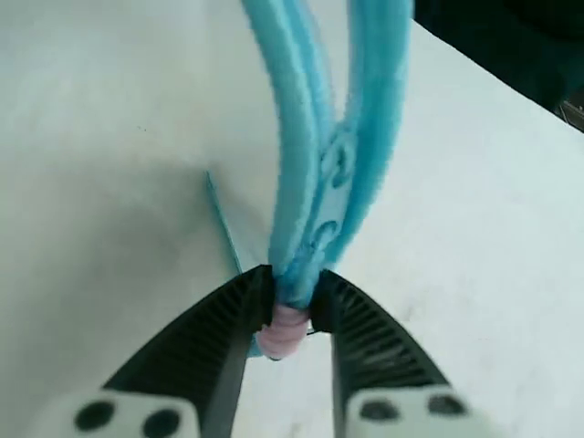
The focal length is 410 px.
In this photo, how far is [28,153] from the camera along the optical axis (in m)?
0.27

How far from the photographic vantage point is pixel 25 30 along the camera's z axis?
1.023 feet

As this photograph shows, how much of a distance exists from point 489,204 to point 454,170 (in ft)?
0.13

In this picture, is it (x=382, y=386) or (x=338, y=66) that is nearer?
(x=382, y=386)

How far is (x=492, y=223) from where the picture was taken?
332 mm

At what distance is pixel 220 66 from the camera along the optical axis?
0.34 m

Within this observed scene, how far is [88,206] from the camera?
26.2cm

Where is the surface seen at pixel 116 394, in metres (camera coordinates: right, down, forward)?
(-0.032, 0.034, 0.078)

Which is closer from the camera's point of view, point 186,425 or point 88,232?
point 186,425

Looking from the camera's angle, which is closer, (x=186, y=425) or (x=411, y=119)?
(x=186, y=425)

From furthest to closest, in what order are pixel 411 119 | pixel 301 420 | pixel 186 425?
pixel 411 119 → pixel 301 420 → pixel 186 425

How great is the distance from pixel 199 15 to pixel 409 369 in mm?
353

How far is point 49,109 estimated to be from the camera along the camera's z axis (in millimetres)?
287

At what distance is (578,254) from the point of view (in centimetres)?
33.8

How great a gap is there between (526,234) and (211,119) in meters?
0.27

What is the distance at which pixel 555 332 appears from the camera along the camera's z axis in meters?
0.30

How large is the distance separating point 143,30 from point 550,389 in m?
0.40

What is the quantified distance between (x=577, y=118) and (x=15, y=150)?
1.76 m

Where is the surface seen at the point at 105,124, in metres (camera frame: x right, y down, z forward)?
(-0.127, -0.062, 0.292)

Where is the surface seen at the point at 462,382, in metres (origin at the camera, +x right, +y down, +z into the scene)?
(0.113, 0.109, 0.268)

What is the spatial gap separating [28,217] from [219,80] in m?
0.17

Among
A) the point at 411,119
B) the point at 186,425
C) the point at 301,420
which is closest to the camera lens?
the point at 186,425

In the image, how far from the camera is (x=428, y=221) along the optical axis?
318 millimetres
